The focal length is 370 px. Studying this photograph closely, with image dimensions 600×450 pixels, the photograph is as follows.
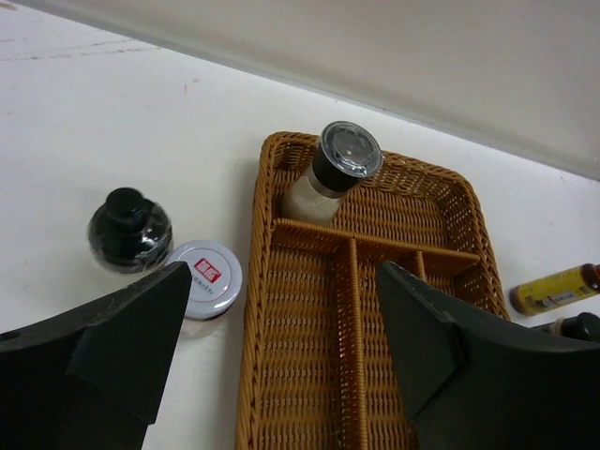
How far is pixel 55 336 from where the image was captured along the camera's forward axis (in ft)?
0.245

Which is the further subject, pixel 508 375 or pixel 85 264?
pixel 85 264

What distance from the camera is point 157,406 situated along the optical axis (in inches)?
4.60

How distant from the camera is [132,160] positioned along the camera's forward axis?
41.4 cm

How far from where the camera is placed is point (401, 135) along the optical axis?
23.04 inches

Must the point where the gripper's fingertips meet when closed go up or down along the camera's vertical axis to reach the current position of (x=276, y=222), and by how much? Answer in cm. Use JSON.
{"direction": "up", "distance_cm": 2.4}

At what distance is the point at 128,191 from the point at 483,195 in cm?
53.8

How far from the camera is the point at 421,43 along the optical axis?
515mm

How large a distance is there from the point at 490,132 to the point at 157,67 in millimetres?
571

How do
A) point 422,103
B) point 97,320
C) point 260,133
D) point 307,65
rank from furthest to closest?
point 422,103 > point 307,65 > point 260,133 > point 97,320

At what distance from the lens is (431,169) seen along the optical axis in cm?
47.9

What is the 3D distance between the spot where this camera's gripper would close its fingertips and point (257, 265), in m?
0.190

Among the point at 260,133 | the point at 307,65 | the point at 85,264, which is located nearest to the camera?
the point at 85,264

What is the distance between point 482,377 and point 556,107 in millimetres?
706

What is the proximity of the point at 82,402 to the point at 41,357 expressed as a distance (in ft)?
0.058

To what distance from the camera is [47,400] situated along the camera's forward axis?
6.6 cm

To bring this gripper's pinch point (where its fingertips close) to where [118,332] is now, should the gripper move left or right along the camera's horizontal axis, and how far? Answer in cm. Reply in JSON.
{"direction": "left", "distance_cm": 3.9}

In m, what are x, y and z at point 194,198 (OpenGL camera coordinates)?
(-0.113, 0.036, -0.417)

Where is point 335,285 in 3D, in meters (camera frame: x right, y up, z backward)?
(0.047, -0.062, -0.408)

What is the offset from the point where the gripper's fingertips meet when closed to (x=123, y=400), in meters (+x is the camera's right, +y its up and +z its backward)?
(-0.039, -0.028, 0.056)

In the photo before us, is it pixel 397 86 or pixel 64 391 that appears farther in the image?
pixel 397 86

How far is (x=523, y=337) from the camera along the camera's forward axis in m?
0.070

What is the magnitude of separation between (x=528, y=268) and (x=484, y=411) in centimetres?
57.3

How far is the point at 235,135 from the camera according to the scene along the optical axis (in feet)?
1.566

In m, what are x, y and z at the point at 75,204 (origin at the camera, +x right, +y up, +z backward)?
(-0.223, 0.026, -0.371)

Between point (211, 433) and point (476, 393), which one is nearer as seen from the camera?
point (476, 393)

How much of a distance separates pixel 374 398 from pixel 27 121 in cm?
47.4
